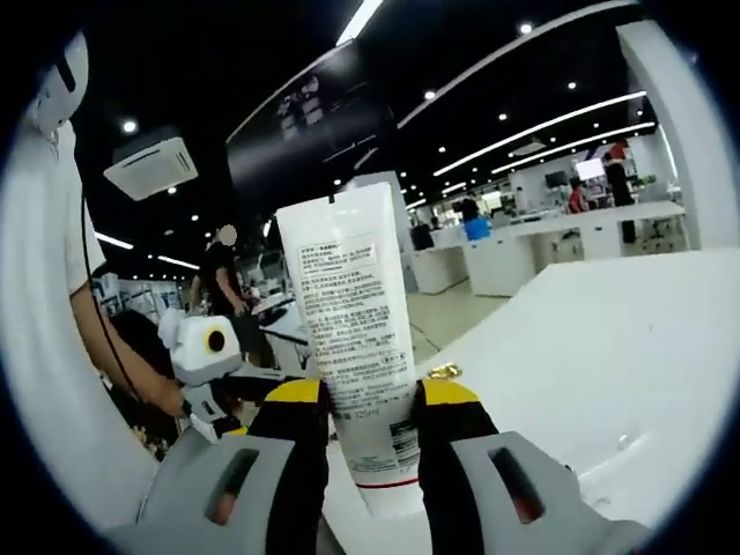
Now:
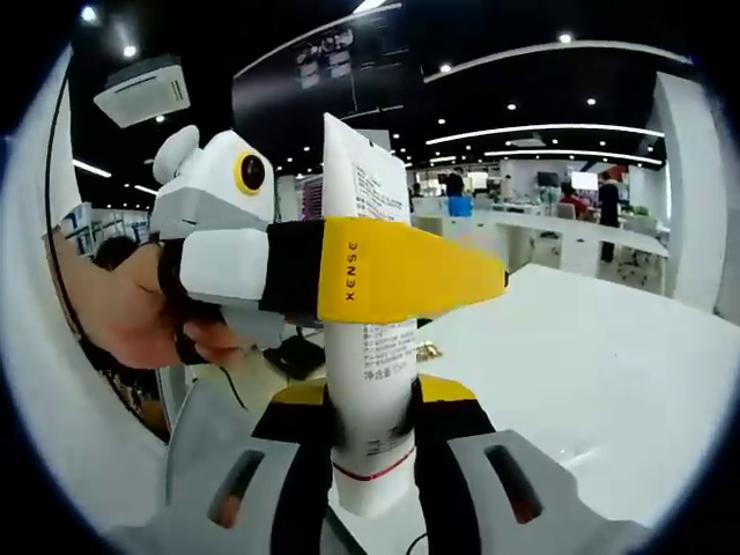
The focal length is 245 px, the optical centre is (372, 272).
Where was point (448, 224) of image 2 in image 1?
[469, 250]
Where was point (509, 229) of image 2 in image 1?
[529, 239]
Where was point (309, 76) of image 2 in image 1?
[289, 128]
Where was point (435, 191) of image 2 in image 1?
[453, 221]
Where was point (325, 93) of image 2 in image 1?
[307, 141]
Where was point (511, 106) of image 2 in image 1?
[502, 116]
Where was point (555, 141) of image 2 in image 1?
[553, 139]
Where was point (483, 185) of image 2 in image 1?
[498, 204]
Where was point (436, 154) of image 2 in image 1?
[446, 184]
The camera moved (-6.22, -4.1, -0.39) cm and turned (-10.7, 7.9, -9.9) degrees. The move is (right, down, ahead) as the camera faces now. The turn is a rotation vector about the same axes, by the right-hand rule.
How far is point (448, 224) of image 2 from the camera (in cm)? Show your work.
Same point in image 1: (469, 250)
Lens distortion: small
With the camera's turn undone = (469, 250) rotated by (10.7, -7.9, 9.9) degrees = (440, 219)
Shift in x = 440 − 448 = -8 px, too small to triangulate
Depth ≈ 299.1 cm
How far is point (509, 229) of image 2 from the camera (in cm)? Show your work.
Same point in image 1: (529, 239)
Lens distortion: too large to triangulate
Depth ≈ 261.9 cm
